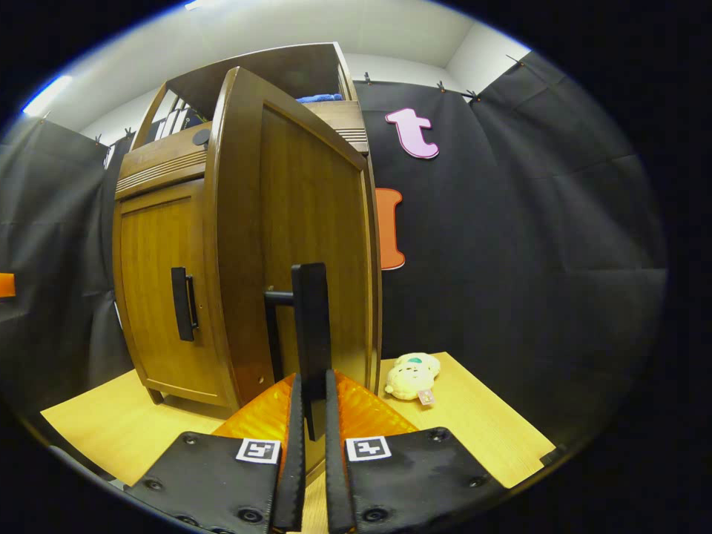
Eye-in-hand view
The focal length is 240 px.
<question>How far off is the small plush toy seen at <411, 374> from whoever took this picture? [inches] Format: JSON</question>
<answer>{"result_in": 23.8}</answer>
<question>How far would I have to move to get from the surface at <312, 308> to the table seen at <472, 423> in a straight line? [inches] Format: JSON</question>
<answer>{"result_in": 23.5}</answer>
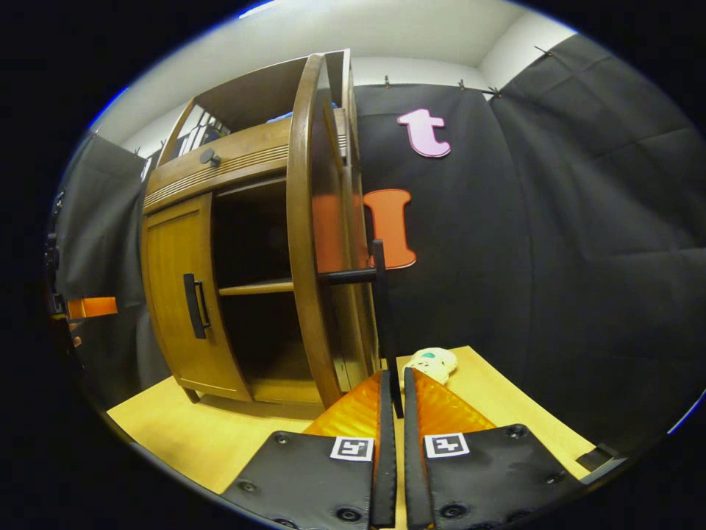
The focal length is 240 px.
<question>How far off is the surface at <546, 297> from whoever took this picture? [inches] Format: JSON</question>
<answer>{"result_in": 26.7}</answer>
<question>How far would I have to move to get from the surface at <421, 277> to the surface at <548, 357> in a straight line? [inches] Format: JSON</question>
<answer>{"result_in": 26.3}</answer>
